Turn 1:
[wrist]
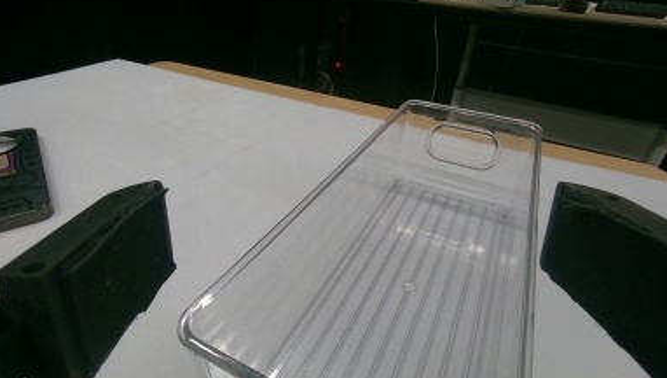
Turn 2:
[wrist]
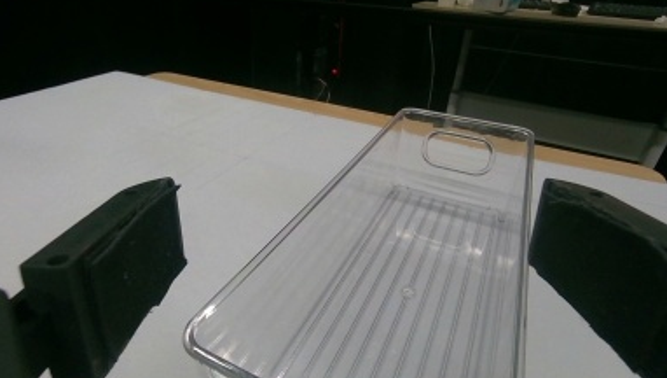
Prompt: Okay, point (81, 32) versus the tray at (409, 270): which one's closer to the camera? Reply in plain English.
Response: Should be the tray at (409, 270).

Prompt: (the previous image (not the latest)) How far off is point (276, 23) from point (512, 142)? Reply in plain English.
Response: It comes to 148.0 cm.

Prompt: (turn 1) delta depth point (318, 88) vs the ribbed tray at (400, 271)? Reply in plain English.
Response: 183.9 cm.

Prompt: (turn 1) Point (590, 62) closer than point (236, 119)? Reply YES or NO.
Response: NO

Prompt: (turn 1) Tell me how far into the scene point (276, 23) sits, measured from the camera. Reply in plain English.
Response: Depth: 156.0 cm.

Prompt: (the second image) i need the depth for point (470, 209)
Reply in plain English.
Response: It's 32.2 cm away.

